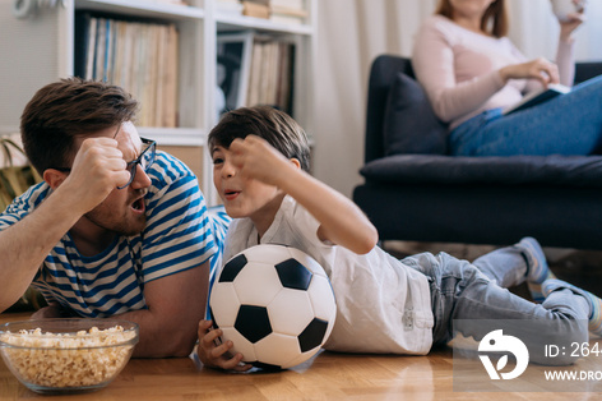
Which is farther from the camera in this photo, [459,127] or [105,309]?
[459,127]

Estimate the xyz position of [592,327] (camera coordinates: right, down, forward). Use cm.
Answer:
(63, 28, 192)

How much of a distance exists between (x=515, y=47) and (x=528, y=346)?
6.94 feet

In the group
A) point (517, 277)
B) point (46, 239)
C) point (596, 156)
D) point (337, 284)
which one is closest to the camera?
point (46, 239)

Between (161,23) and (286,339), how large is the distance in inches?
73.5

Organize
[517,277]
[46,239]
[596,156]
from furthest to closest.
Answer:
1. [596,156]
2. [517,277]
3. [46,239]

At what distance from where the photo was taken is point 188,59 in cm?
308

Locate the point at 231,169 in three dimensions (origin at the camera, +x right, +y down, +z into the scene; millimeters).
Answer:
(-133, -60, 1630)

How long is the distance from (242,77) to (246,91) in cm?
6

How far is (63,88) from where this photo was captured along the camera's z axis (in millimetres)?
1554

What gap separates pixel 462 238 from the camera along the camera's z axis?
8.94 ft

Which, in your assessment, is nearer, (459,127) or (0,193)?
(0,193)

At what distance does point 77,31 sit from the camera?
2.79 m

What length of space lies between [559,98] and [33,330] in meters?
1.89

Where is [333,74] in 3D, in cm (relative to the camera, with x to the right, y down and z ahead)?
(16, -61, 411)

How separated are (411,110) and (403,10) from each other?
1.11 m

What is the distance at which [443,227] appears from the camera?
9.04 feet

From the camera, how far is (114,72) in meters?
2.83

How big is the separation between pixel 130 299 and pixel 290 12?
2.04m

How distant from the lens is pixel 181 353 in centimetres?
175

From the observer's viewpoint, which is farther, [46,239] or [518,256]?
[518,256]

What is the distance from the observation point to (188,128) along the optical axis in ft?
10.1

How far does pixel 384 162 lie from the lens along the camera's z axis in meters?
2.89
